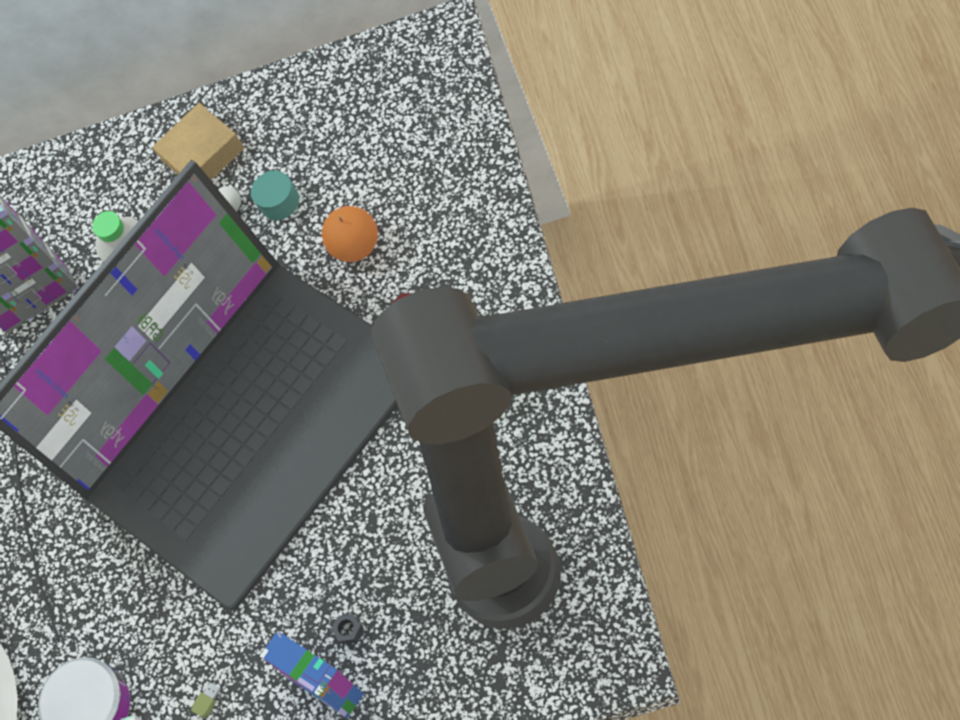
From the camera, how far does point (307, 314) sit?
1.91 metres

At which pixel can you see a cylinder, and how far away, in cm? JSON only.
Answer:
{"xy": [275, 195], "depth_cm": 195.8}

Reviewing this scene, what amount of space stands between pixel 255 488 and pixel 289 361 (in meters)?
0.14

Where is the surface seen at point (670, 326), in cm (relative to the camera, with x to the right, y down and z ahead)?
(14.1, -2.5, 133.8)

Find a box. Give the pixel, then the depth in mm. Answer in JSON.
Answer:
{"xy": [312, 674], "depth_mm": 1655}

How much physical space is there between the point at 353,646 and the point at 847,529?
84.0 cm

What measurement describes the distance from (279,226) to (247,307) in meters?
0.11

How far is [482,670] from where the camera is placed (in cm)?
171.1

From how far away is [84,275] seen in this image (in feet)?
6.59

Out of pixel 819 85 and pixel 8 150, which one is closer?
pixel 8 150

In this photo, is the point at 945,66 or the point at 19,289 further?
the point at 945,66

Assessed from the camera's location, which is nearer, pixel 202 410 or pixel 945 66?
pixel 202 410

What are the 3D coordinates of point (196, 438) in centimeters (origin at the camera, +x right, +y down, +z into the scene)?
(-29.4, 8.1, 187.4)

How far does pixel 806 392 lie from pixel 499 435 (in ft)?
2.46

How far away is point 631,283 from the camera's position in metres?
2.56

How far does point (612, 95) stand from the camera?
2701 mm

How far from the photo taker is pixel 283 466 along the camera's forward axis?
1.84 meters

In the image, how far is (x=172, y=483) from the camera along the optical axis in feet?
6.10

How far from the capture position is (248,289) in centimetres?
191.9
